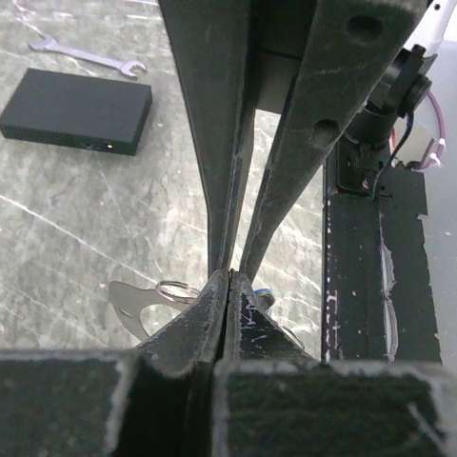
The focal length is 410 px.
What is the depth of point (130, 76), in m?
0.562
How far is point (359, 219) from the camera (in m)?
0.479
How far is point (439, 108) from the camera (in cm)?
58.3
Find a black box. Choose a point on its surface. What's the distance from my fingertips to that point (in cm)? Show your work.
Where the fingertips would meet: at (232, 279), depth: about 14.9 cm
Black box: at (69, 109), depth: about 49.1 cm
Ahead = object depth - fingertip depth = 49.1 - 14.9 = 34.2 cm
Right of the fingertips: about -21.0 cm
Down from the fingertips: about -16.3 cm
Straight-line distance = sqrt(ahead^2 + right^2 + down^2) = sqrt(34.2^2 + (-21.0)^2 + (-16.3)^2) = 43.3 cm
